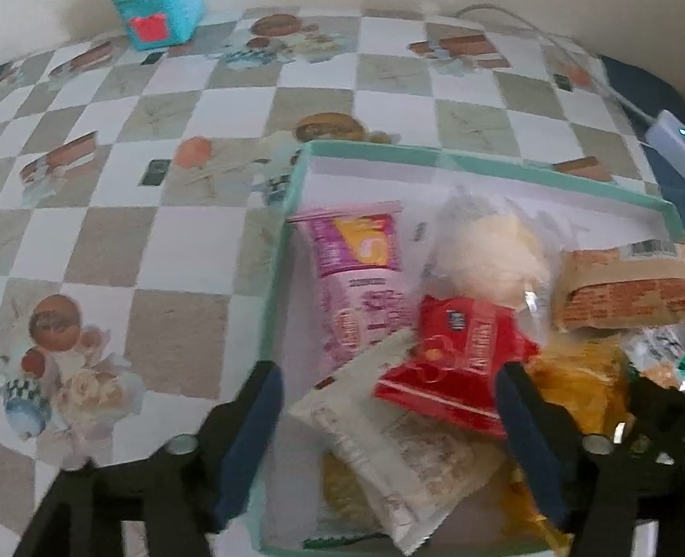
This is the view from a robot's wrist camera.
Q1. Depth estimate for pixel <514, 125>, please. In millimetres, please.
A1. 286

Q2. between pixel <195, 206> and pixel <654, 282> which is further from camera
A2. pixel <195, 206>

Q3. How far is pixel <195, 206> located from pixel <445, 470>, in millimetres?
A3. 215

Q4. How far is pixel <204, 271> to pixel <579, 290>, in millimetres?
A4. 221

